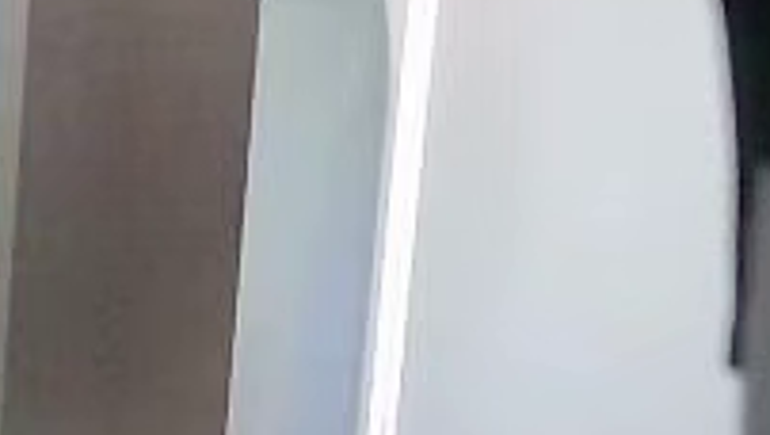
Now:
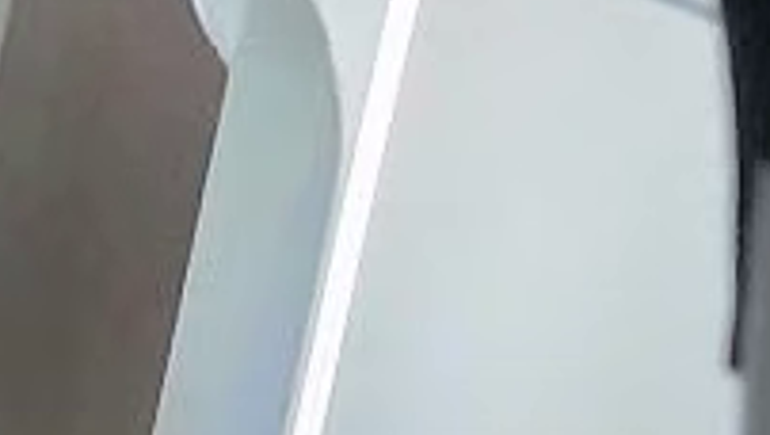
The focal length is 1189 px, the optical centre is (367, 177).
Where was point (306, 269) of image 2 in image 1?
[369, 174]
